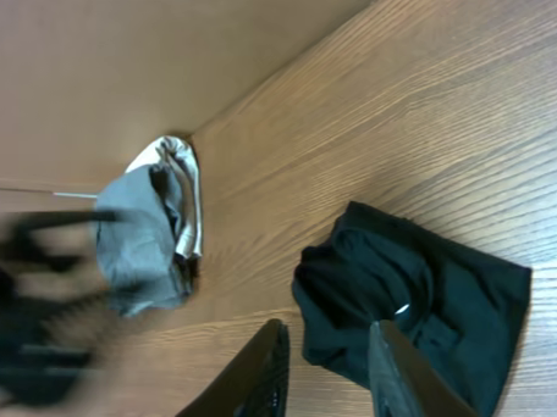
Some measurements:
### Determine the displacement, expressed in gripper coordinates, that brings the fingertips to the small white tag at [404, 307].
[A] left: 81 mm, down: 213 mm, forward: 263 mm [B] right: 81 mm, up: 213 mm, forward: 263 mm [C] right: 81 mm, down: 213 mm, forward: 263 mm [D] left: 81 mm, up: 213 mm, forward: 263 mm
C

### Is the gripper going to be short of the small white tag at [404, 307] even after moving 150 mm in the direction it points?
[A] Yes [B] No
A

